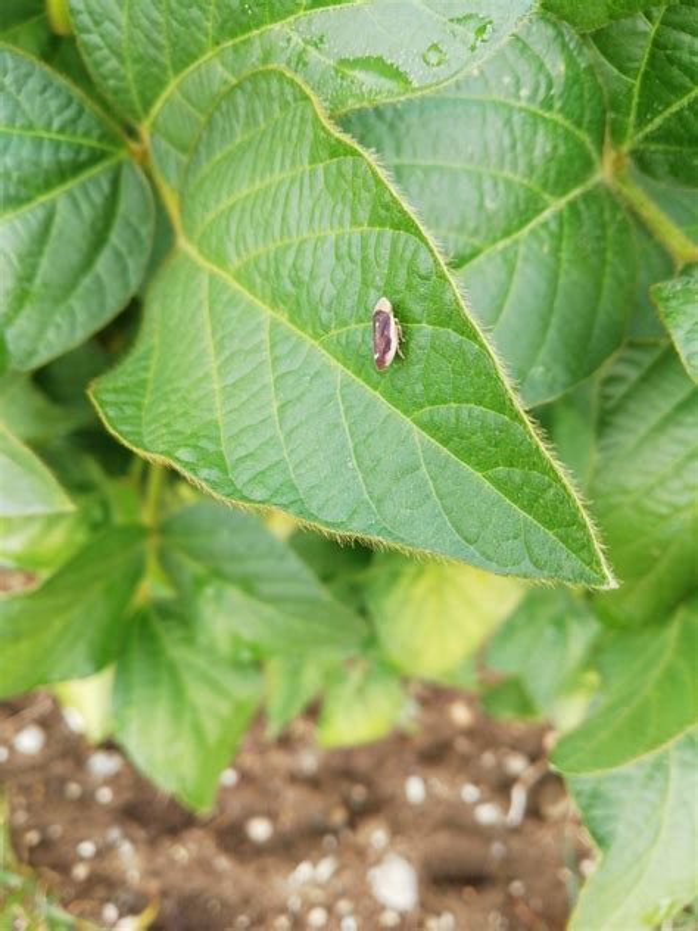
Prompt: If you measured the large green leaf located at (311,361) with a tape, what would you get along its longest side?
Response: 9.3 cm

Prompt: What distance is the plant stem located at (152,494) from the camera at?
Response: 38.0 cm

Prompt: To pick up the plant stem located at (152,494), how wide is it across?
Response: 0.3 cm

